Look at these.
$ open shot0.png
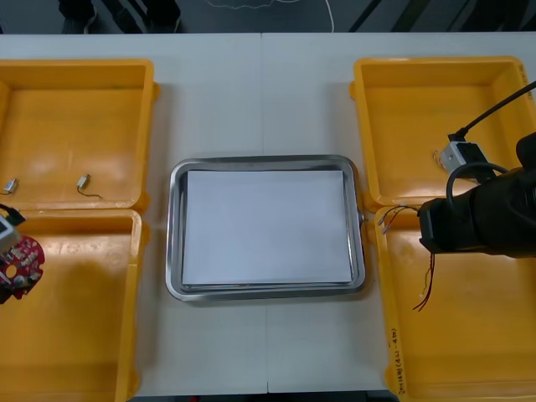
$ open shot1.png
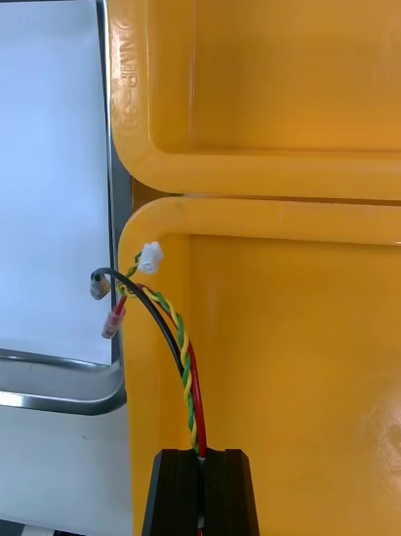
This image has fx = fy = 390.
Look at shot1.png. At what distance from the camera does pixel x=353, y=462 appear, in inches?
9.8
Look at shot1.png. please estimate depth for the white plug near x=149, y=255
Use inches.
6.1
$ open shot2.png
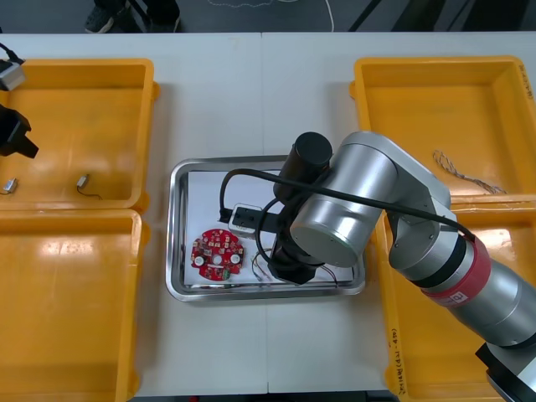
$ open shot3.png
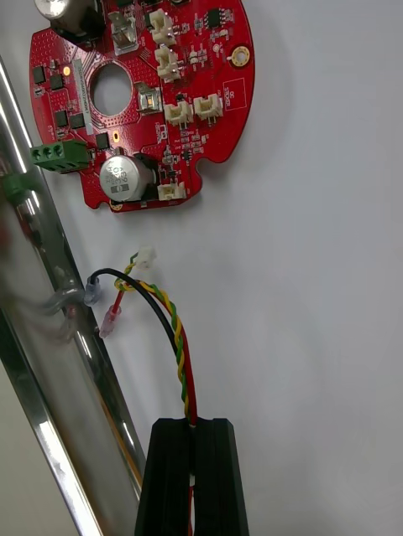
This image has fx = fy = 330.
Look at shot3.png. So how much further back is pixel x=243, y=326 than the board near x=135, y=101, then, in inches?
0.8
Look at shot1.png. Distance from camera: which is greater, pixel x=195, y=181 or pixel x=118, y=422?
pixel x=118, y=422
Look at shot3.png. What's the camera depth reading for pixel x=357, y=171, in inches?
4.9
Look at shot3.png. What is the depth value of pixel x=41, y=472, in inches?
7.1
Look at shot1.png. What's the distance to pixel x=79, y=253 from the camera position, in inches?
9.5
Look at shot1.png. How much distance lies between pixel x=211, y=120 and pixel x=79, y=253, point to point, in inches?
4.4
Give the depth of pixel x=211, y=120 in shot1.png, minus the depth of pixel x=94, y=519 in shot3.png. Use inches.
2.6
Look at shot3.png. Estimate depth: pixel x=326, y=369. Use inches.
5.6
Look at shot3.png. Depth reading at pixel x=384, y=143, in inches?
4.8
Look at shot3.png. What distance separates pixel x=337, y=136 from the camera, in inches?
4.9
